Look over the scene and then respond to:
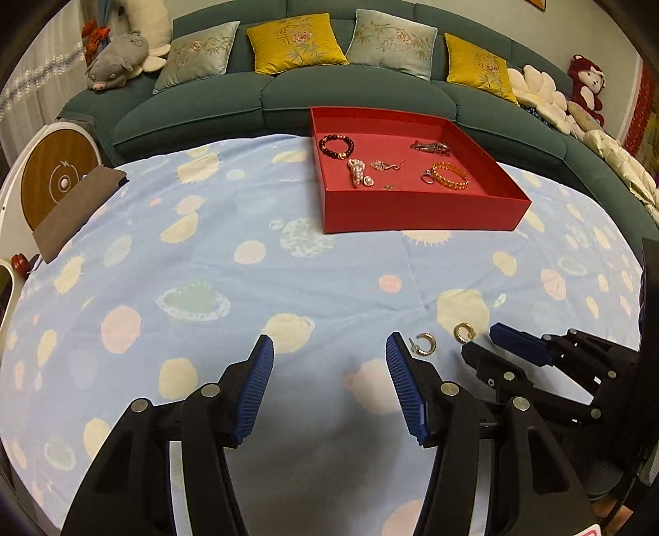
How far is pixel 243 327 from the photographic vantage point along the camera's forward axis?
180 mm

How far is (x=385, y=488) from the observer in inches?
4.58

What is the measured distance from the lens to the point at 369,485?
0.387ft

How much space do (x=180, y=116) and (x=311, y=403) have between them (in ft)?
3.311

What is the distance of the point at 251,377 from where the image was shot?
89mm

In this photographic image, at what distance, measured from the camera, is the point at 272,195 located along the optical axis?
269 millimetres

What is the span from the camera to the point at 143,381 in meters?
0.145

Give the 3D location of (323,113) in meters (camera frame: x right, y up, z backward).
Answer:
(-0.013, 0.255, -0.340)

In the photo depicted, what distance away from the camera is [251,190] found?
10.85 inches

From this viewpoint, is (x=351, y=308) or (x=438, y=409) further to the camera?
(x=351, y=308)

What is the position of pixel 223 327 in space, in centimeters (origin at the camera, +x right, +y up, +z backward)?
(-8.1, -3.8, -17.8)

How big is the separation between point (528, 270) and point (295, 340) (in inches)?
10.01

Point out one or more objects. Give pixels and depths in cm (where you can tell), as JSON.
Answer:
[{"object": "dark beaded bracelet", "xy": [336, 147]}, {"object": "green sofa", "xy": [246, 95], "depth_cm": 68.7}, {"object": "worktop", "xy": [205, 230], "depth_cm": 23.2}, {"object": "red tray", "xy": [416, 210], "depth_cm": 22.1}, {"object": "amber bracelet", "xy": [449, 175]}]

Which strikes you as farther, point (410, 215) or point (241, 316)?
point (410, 215)

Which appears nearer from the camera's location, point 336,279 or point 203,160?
point 336,279

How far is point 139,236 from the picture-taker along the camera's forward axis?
23.2 cm

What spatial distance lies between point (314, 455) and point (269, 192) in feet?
0.846

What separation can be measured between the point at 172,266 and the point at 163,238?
1.32 inches
